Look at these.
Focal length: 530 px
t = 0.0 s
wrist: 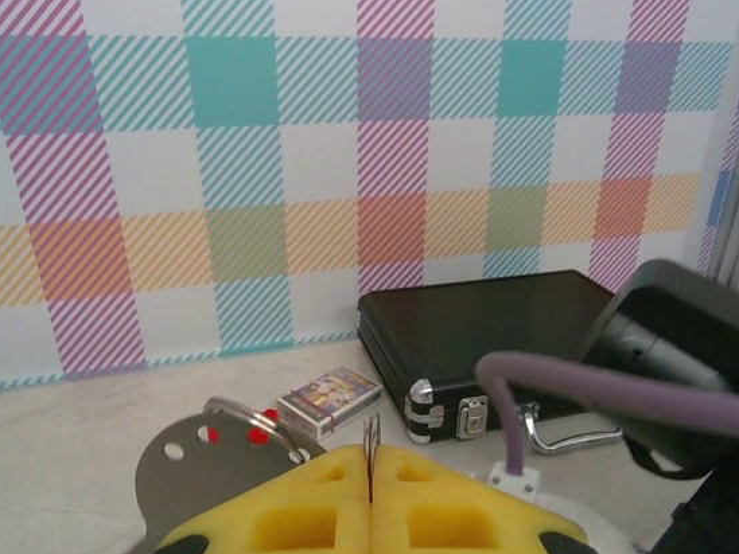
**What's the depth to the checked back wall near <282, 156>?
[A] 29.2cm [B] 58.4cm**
B

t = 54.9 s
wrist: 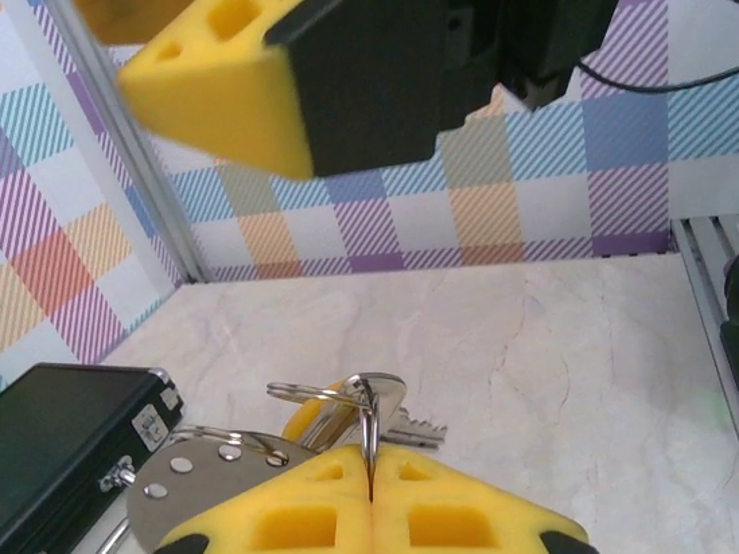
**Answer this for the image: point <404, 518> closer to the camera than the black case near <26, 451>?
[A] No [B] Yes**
B

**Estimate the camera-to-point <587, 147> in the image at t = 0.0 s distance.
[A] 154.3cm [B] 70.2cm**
B

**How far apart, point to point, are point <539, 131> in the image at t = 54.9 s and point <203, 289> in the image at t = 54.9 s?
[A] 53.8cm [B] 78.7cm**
A

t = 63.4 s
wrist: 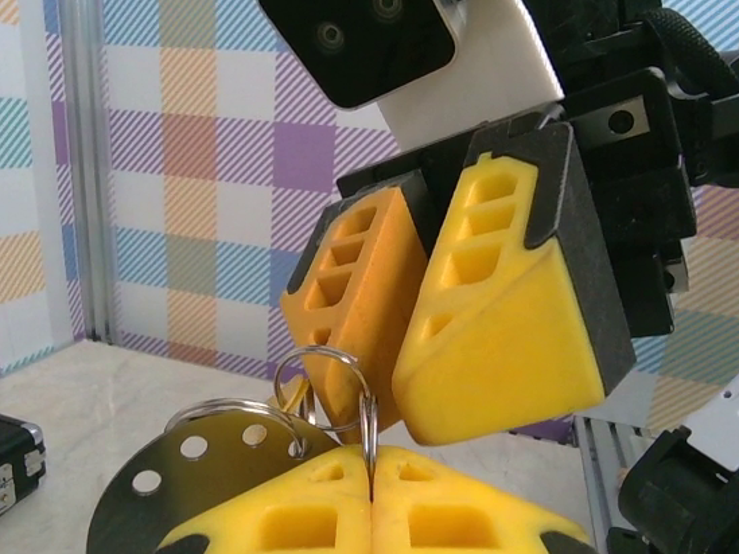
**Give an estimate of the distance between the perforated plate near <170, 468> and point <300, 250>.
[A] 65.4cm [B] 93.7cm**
A

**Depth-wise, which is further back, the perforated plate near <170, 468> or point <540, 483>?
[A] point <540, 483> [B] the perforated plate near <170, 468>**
A

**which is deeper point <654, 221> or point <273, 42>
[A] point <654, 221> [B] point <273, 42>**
B

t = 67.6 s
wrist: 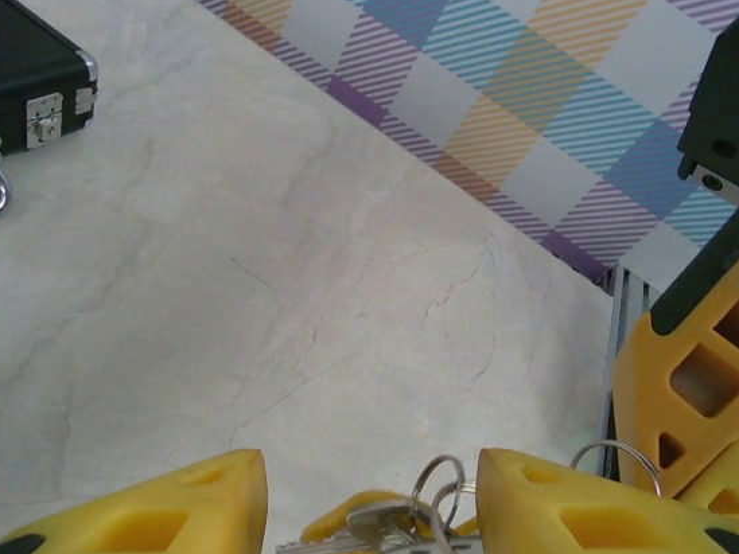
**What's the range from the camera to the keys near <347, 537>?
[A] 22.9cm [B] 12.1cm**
B

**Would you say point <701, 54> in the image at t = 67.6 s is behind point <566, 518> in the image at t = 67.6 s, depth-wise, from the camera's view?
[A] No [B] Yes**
B

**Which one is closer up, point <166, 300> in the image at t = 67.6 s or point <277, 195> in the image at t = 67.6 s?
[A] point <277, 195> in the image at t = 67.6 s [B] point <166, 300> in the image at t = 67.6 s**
B

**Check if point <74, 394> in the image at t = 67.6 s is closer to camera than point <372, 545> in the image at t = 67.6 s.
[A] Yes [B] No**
B

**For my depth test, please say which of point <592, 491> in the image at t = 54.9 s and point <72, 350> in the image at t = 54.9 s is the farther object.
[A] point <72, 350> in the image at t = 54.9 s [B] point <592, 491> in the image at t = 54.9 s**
A

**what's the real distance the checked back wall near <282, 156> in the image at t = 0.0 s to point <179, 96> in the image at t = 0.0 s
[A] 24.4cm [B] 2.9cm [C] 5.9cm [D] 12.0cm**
D

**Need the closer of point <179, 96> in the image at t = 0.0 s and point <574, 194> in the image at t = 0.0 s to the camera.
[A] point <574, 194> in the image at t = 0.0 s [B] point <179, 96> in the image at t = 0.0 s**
B

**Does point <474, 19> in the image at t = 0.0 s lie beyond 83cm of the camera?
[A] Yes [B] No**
B

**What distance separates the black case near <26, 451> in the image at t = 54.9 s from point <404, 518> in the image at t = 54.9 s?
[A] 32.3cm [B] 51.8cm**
B

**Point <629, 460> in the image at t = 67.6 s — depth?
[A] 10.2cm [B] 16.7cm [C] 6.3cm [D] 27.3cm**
A

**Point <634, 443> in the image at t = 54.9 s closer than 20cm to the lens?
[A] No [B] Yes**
A

